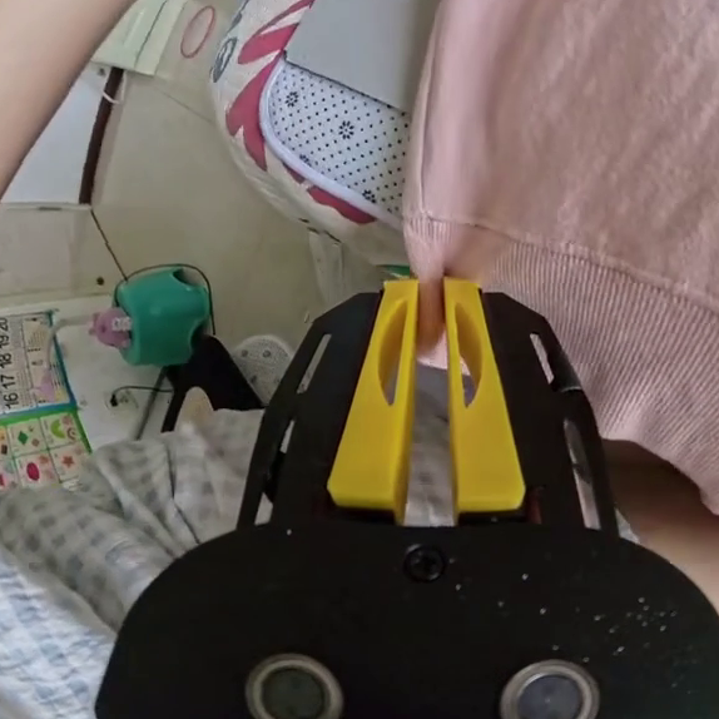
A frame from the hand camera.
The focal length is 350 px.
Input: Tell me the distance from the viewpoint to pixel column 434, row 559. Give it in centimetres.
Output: It's 5.2 cm away.
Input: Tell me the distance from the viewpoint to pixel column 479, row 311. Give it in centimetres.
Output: It's 9.7 cm away.
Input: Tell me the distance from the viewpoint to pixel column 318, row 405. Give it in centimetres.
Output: It's 8.2 cm away.
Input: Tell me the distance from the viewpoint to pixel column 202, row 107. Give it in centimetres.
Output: It's 104.9 cm away.
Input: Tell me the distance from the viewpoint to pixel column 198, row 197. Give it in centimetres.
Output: It's 115.0 cm away.
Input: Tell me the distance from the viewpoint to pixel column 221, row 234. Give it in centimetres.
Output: It's 112.3 cm away.
